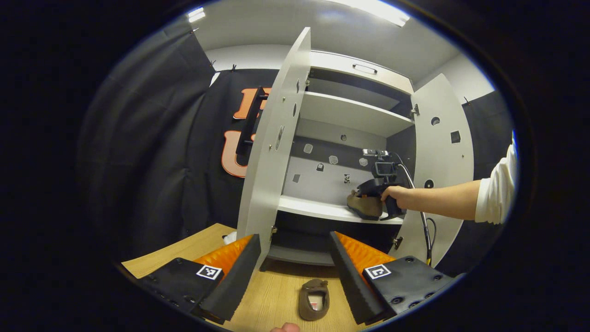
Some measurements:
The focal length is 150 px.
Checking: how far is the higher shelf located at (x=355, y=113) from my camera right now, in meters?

0.519 meters

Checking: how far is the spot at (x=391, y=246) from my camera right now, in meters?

0.403 meters

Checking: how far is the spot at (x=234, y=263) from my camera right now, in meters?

0.083 meters

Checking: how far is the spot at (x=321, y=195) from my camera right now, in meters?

0.689 meters

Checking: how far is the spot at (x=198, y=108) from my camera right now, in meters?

0.792 meters

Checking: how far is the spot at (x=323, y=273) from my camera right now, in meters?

0.502 meters

